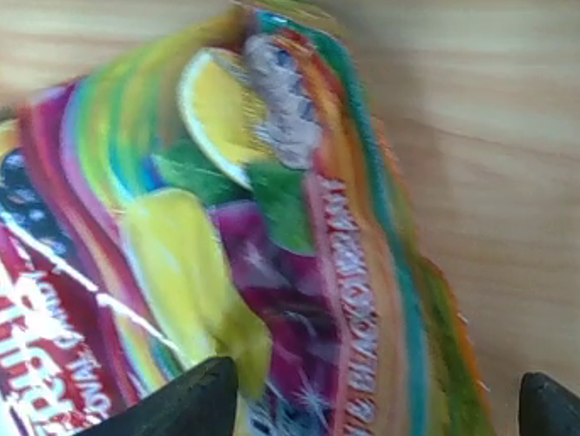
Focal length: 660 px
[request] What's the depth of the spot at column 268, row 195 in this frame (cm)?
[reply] ~13.1 cm.
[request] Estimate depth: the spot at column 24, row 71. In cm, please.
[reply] ~18.7 cm.
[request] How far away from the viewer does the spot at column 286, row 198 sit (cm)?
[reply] ~13.0 cm.
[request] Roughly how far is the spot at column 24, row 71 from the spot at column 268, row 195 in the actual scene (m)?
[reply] ~0.091 m.
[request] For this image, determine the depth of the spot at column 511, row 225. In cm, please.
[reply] ~14.4 cm.
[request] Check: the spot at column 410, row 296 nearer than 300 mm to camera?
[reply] Yes.
